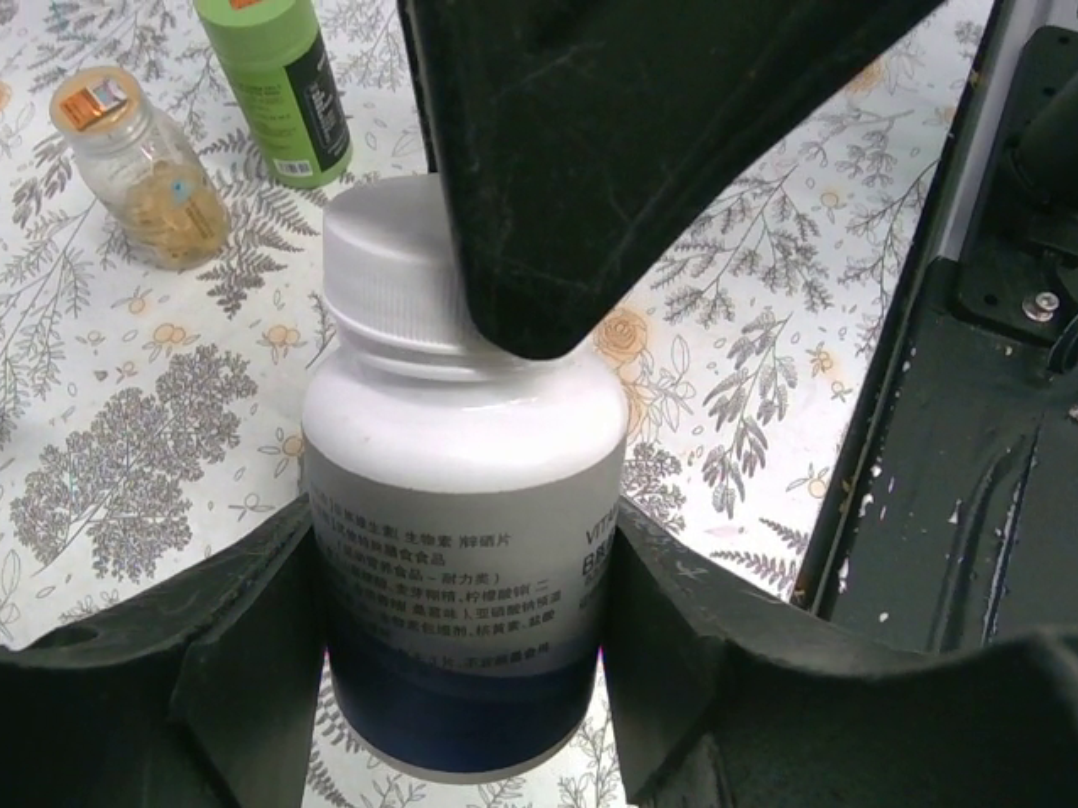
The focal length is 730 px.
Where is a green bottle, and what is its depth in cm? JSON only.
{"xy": [277, 85], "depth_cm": 33.3}
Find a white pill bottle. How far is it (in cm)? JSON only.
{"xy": [465, 442], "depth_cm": 9.3}
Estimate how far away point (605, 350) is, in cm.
35.7
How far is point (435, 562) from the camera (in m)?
0.098
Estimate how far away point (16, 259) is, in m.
0.395
